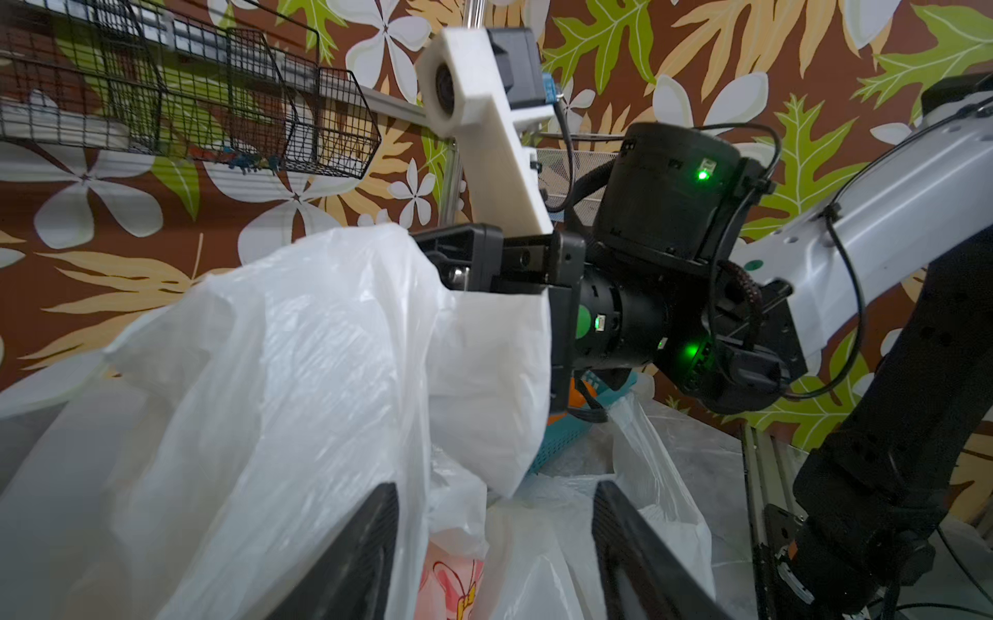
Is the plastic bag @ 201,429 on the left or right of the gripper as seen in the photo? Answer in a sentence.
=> To grasp the plastic bag @ 201,429, the jaws have to slide left.
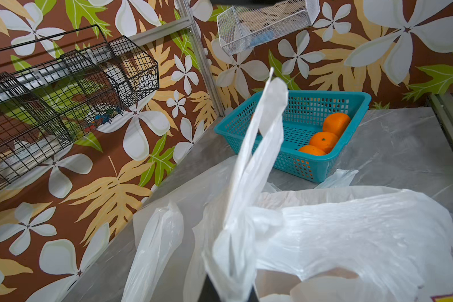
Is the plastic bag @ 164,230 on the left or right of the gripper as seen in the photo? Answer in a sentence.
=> To grasp the plastic bag @ 164,230, the jaws have to slide left.
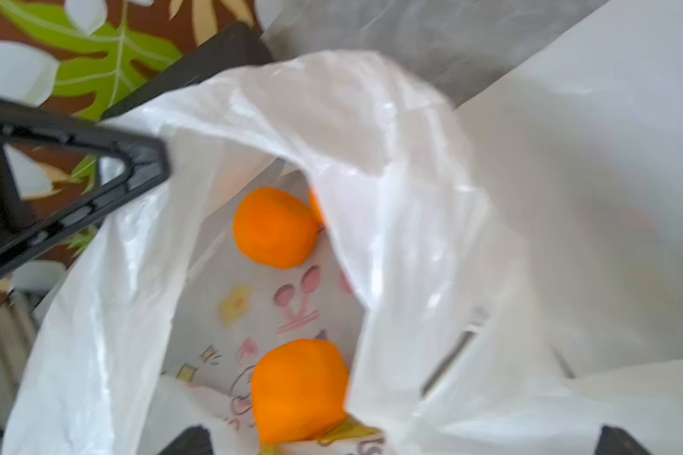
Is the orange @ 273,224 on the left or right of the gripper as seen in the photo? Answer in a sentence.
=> To grasp the orange @ 273,224, the jaws have to slide left.
